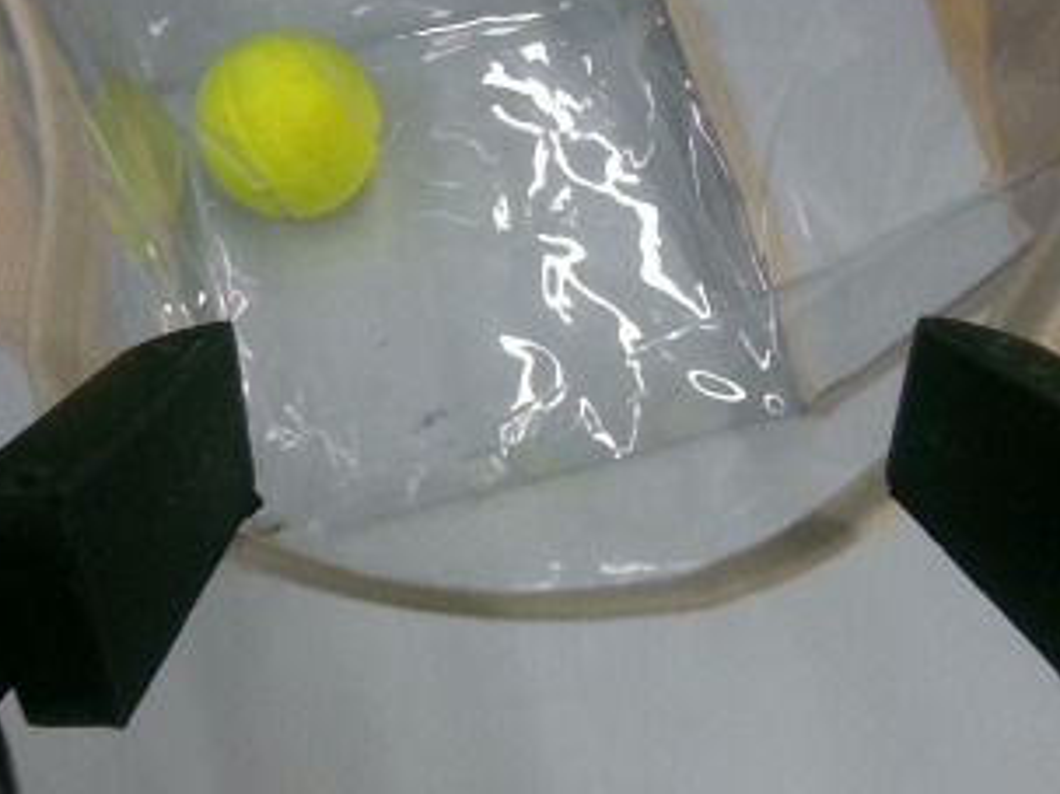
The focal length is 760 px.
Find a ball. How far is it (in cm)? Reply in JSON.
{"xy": [288, 124], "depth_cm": 27.7}
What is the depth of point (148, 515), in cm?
7.3
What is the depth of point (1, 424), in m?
0.301
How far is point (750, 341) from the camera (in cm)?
32.6
